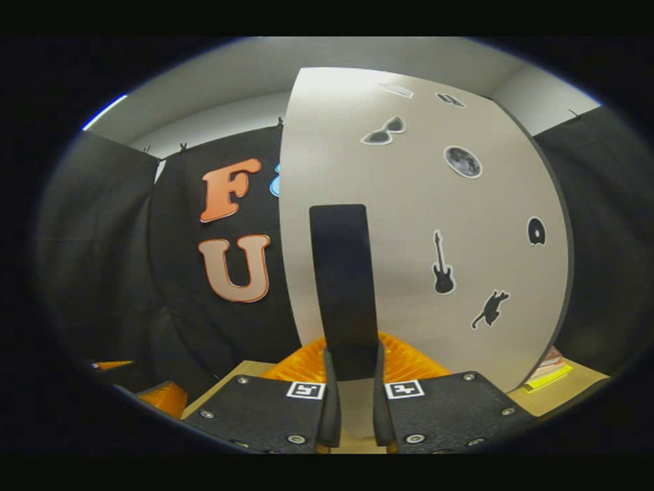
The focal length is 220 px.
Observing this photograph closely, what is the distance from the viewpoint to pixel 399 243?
0.487ft

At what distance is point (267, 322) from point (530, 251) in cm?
63.1

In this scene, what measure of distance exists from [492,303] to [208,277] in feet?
2.144

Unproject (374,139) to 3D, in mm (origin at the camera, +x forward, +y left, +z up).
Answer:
(157, -37, 100)

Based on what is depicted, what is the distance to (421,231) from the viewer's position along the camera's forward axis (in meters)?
0.152

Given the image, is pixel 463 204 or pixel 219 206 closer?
pixel 463 204

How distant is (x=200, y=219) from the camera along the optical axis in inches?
23.05

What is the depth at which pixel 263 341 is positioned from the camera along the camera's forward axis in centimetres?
57.1

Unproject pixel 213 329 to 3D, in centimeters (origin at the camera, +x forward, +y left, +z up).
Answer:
(55.7, 35.7, -28.3)

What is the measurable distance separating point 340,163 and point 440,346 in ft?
0.599

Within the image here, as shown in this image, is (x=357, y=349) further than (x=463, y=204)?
No

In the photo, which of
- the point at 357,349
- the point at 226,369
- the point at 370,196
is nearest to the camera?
the point at 357,349

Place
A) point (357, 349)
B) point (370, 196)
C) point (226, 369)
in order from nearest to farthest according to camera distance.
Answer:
point (357, 349)
point (370, 196)
point (226, 369)

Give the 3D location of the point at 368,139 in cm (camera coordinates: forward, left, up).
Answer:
(15.6, -3.1, 9.9)

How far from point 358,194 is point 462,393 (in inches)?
5.58

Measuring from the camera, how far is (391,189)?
152 millimetres

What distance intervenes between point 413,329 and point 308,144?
6.96 inches

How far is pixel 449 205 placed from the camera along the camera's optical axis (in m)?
0.158

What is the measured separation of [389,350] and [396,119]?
212 mm

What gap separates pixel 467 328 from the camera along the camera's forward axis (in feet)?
0.487

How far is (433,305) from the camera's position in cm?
14.8

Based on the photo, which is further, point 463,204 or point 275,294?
point 275,294

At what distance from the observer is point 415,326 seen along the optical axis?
0.473ft
